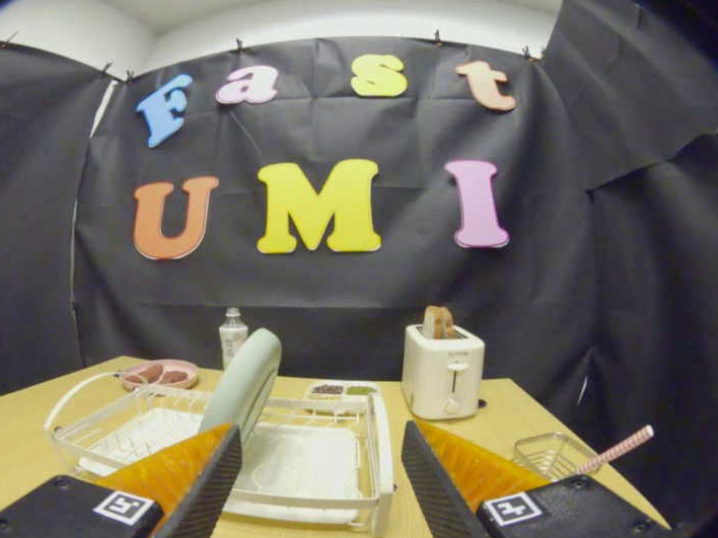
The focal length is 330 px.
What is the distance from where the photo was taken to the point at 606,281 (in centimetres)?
78.9

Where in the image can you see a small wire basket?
(550, 453)

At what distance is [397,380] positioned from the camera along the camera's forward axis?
85.2cm

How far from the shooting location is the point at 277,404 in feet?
1.536

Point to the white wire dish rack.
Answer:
(318, 495)

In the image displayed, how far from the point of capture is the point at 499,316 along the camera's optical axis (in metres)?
0.878

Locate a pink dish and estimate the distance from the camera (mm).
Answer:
(160, 373), 650 mm

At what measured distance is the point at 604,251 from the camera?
79.9 centimetres

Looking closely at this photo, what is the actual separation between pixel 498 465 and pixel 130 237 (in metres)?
1.117

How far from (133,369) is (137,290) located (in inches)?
12.74

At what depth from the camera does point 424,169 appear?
35.80 inches

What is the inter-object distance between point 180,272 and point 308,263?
39.1 centimetres

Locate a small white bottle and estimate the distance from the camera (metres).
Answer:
[232,334], 0.605 metres

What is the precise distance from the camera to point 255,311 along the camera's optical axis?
86.6 centimetres

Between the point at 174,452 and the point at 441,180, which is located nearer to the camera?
the point at 174,452

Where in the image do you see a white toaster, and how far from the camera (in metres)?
[442,371], 0.517 metres

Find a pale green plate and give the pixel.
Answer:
(247, 382)

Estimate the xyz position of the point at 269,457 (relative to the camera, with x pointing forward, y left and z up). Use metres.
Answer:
(0.350, 0.114, -0.283)

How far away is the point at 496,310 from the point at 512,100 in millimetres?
838

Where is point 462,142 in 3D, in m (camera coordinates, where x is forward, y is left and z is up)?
(0.918, -0.331, 0.461)

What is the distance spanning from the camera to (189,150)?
2.942 ft

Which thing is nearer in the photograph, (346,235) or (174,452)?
(174,452)
